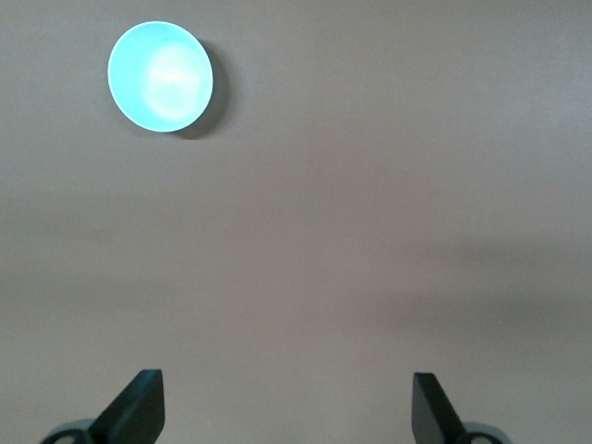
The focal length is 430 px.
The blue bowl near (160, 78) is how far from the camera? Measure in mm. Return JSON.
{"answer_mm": 527}
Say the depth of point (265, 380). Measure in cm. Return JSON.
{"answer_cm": 60}
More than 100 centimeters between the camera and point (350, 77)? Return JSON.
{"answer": false}
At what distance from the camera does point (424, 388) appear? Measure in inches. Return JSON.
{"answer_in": 5}
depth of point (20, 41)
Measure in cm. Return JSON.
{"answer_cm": 54}
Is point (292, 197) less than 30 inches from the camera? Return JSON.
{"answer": true}
